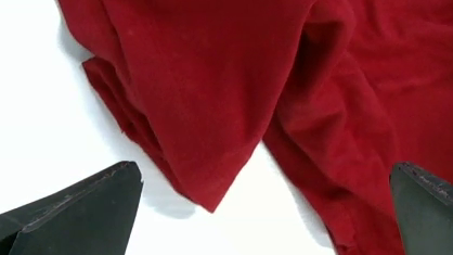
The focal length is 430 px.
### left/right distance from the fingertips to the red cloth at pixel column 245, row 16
left by 1.1 cm

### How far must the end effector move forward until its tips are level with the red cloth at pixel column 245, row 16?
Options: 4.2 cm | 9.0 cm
9.0 cm

